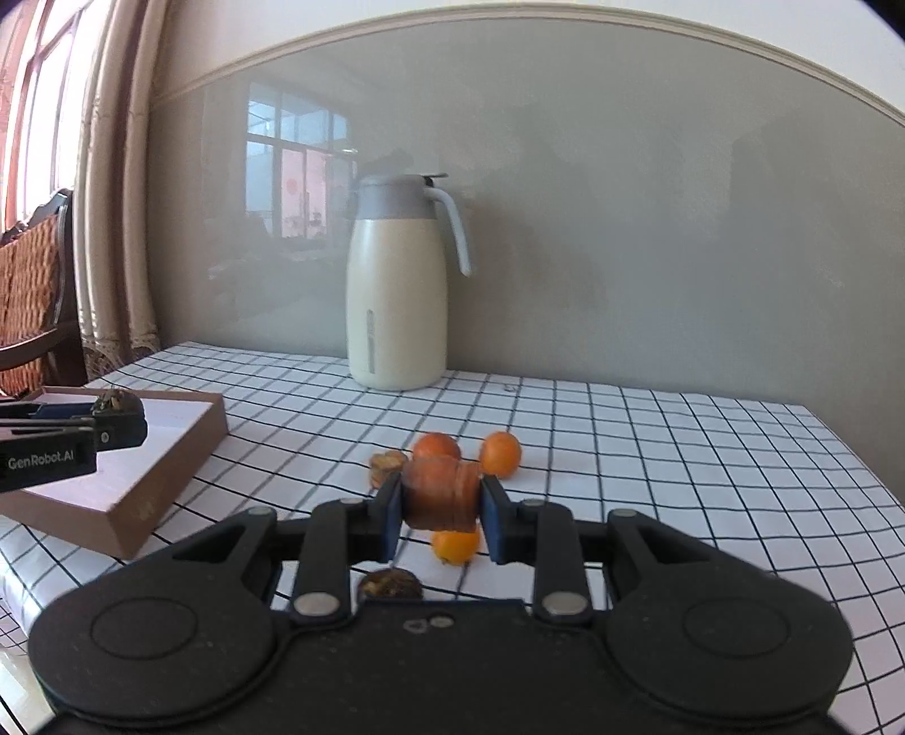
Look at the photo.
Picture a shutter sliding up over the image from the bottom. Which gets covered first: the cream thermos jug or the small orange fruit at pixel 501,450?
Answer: the small orange fruit
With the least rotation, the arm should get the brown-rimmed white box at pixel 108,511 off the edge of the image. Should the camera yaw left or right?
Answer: right
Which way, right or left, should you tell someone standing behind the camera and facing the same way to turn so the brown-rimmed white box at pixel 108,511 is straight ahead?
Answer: left
